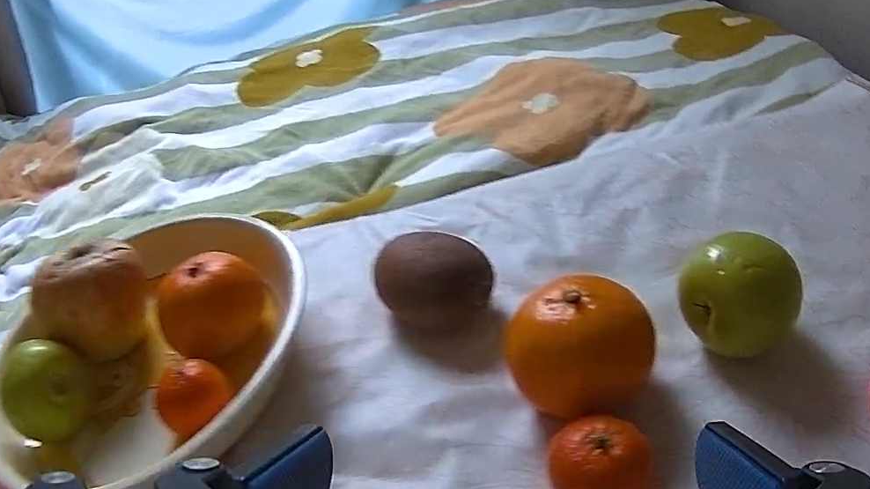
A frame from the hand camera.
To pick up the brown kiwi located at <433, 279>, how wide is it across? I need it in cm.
Somewhere near 5.8 cm.
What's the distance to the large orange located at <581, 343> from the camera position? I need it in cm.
Approximately 24.3 cm.
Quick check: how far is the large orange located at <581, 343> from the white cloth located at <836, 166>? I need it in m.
Roughly 0.244 m.
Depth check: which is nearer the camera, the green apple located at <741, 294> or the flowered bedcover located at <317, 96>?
The closer one is the green apple.
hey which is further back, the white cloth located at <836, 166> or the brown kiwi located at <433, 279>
The white cloth is further.
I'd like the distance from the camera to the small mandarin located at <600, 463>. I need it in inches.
Estimated at 8.6 in.
